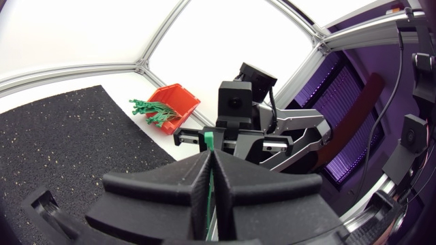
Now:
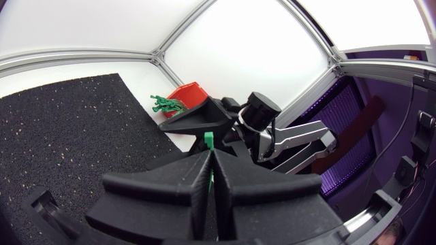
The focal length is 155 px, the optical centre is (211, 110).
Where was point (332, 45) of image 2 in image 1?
[312, 24]
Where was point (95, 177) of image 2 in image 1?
[76, 176]
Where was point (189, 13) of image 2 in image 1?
[164, 19]
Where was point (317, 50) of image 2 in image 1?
[299, 32]
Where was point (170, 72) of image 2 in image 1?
[155, 78]
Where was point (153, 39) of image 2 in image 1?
[134, 49]
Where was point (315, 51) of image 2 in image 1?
[296, 33]
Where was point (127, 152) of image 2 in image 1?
[108, 154]
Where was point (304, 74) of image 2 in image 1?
[289, 58]
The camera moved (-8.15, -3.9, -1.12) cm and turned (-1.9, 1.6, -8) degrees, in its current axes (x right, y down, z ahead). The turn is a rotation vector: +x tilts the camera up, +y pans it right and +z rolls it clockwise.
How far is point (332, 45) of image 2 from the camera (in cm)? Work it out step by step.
Same point in image 1: (312, 24)
Lens distortion: too large to triangulate
Estimated depth ~ 57.4 cm
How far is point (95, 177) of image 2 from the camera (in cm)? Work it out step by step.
Same point in image 1: (76, 176)
Lens distortion: too large to triangulate
Estimated depth ~ 21.6 cm
